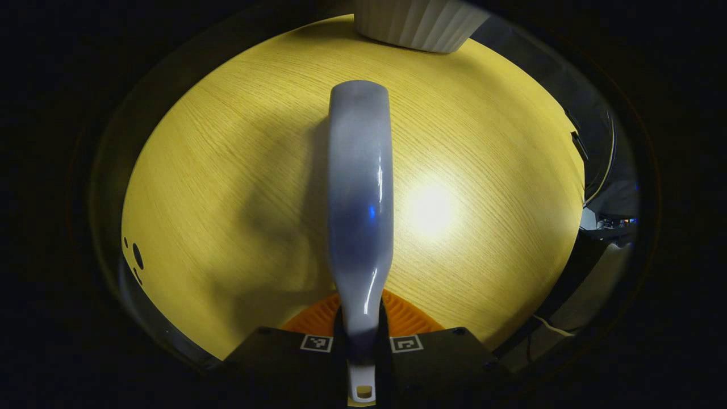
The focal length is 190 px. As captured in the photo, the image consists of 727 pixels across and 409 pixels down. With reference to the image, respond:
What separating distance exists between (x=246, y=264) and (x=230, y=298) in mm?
72

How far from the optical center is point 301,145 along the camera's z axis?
0.144 m

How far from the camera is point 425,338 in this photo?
0.064 meters

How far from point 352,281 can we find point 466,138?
0.183 meters

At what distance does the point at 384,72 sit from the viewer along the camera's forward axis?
0.478ft

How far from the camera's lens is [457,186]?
157 millimetres

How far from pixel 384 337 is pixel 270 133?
0.197 meters

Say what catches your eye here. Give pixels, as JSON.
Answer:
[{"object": "grey broom", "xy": [360, 193]}]

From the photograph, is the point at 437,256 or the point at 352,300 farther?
the point at 437,256

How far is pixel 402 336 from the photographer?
0.070 metres

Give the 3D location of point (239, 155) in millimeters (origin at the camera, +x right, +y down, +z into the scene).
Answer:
(-121, -58, 140)

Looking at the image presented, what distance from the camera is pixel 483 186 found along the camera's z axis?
0.521ft

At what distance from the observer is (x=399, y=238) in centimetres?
15.5

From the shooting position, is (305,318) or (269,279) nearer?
(305,318)

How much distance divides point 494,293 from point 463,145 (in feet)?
0.699

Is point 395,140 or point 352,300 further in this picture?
point 395,140

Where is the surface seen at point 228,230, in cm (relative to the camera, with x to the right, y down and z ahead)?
(-13.4, 2.5, 14.3)

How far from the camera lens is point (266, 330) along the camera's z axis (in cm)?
6.5
